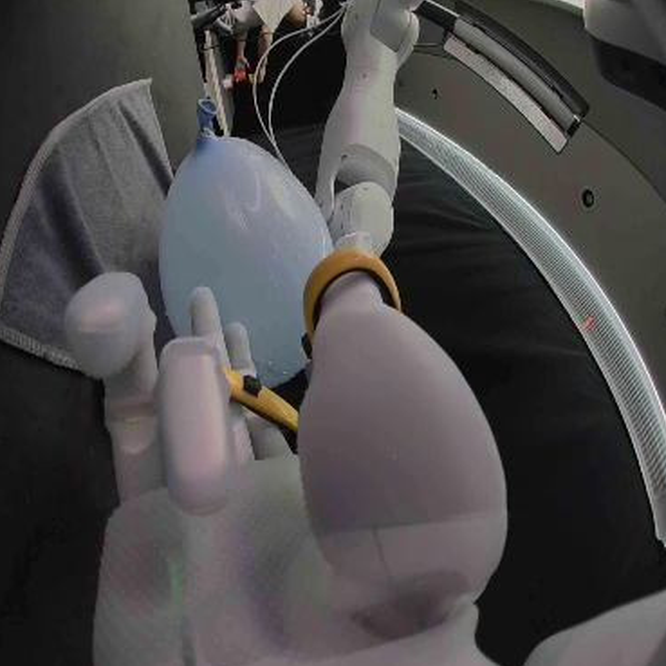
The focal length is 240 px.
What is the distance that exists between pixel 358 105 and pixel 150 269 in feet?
0.982

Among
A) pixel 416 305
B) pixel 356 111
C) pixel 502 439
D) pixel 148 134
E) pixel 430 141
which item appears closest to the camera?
pixel 148 134

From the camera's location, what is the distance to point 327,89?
206.1cm

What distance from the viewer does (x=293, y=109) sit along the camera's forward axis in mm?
2107

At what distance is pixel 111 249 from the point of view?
0.131m

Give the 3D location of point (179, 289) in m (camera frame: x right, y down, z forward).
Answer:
(-0.112, -0.027, 0.155)

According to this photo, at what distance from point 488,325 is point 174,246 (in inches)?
45.53

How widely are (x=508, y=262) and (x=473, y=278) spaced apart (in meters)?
0.310

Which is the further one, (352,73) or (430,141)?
(430,141)

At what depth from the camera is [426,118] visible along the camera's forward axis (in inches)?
65.85

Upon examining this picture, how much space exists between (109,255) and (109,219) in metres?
0.025

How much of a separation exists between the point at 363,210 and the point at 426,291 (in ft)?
2.928

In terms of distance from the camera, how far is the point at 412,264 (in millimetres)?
1135

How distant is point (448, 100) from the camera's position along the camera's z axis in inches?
55.91

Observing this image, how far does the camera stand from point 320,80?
200.2 centimetres

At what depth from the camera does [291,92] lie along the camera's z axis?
2018mm

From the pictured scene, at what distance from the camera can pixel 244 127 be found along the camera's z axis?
2.076 m

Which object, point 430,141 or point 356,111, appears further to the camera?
point 430,141

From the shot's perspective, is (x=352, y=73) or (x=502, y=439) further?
(x=502, y=439)

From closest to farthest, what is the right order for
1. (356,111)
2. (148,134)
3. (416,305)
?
(148,134) < (356,111) < (416,305)

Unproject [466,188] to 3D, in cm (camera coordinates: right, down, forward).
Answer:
(96.3, -81.8, 149.3)

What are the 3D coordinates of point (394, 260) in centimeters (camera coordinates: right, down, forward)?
(29.9, -27.8, 114.4)

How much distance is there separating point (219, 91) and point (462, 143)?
64.94 inches
